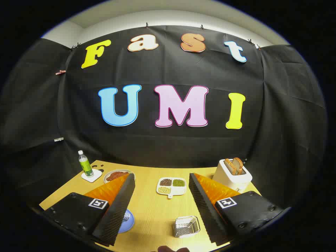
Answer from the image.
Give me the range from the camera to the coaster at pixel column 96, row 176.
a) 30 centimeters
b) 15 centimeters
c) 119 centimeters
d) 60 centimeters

d) 60 centimeters

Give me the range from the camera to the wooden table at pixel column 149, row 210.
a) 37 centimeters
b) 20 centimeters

a) 37 centimeters

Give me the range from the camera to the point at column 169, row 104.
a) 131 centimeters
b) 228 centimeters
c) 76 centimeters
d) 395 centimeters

c) 76 centimeters

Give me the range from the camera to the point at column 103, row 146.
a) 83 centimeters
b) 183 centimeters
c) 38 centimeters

a) 83 centimeters

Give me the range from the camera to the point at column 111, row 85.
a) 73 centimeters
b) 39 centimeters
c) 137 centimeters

a) 73 centimeters

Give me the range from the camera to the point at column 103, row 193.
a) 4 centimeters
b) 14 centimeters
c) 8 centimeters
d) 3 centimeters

c) 8 centimeters

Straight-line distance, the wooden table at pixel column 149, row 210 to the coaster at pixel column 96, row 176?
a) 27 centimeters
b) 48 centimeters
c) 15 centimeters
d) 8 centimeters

b) 48 centimeters

